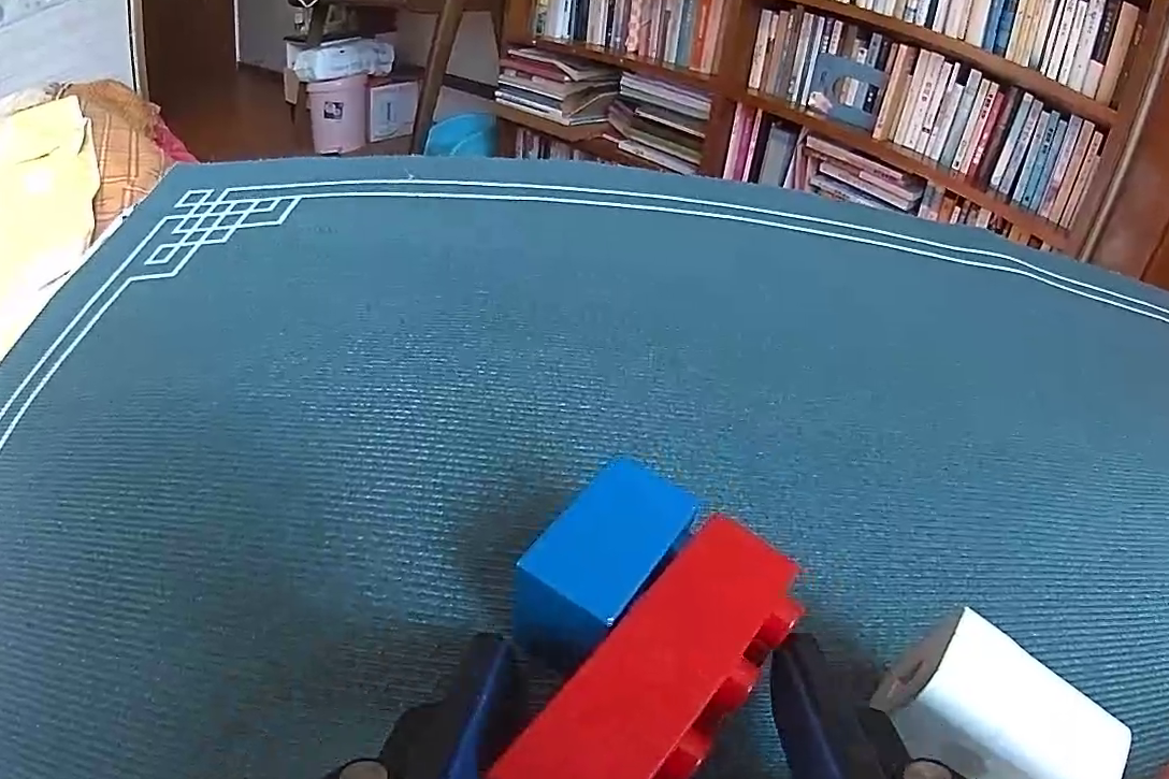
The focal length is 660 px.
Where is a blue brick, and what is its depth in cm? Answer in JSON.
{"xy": [604, 547], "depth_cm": 10.9}
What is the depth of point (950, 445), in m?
0.200
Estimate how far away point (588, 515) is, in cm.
11.3
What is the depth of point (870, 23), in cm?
97.9
